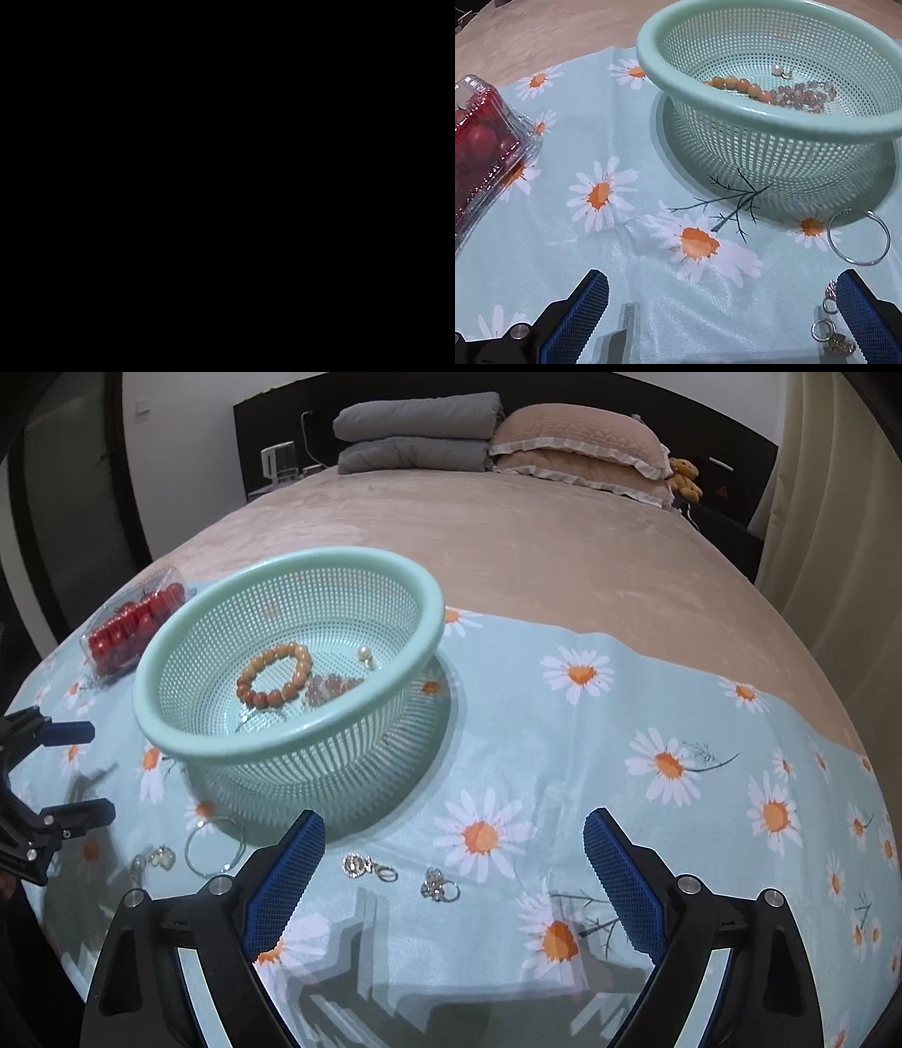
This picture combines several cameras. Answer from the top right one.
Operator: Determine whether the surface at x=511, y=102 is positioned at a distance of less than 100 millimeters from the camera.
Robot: No.
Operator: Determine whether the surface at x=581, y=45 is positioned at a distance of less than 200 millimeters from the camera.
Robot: No.
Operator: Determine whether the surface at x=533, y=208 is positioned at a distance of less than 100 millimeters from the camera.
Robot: No.
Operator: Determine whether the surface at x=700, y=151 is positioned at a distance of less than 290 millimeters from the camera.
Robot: Yes.
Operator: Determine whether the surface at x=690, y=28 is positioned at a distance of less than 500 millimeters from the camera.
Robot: Yes.
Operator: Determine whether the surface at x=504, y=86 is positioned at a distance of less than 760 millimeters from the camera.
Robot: Yes.
